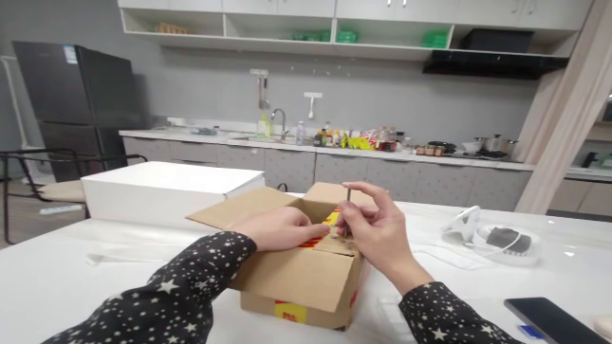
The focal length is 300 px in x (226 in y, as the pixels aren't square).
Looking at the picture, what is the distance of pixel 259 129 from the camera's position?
9.842 ft

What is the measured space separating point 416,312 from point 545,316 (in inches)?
11.29

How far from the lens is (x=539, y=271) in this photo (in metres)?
0.54

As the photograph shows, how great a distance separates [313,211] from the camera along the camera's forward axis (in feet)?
1.81

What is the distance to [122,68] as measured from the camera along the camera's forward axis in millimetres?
3001

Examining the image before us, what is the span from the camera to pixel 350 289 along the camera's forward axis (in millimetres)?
329

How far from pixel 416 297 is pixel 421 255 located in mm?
337

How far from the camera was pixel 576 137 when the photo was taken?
1858 mm

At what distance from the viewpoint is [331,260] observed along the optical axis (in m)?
0.31

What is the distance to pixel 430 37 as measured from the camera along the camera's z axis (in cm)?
225.1

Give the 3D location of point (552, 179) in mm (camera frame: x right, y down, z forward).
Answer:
(1767, 72, 1951)

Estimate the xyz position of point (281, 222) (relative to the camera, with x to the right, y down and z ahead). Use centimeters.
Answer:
(-2.7, 7.8, 33.8)

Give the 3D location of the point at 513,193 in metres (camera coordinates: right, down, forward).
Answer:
(1.661, 0.230, 2.200)

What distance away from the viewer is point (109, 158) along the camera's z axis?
2930 millimetres
